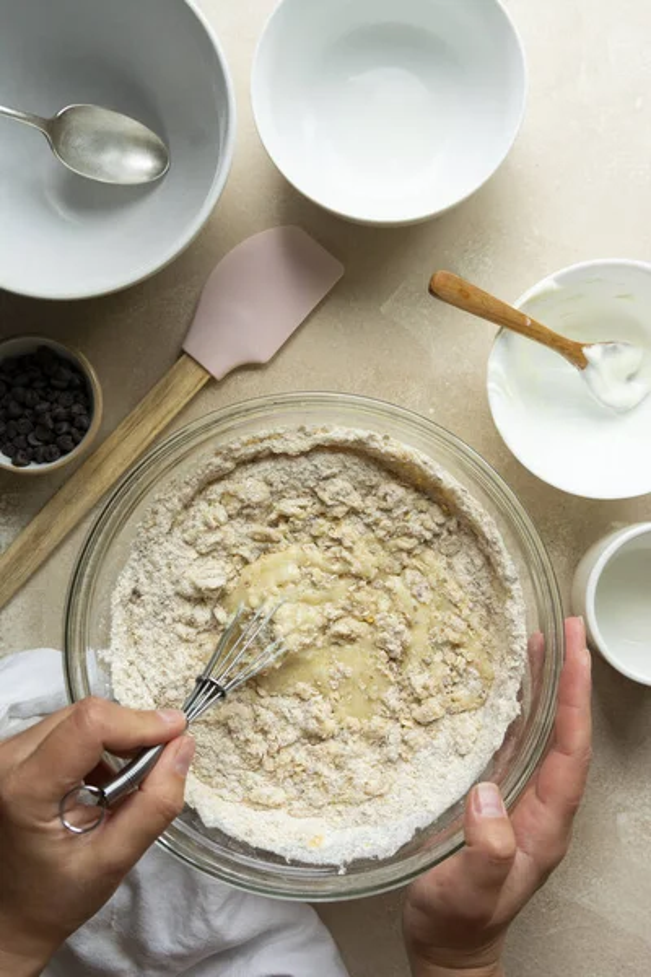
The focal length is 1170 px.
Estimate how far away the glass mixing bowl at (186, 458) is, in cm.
59.8
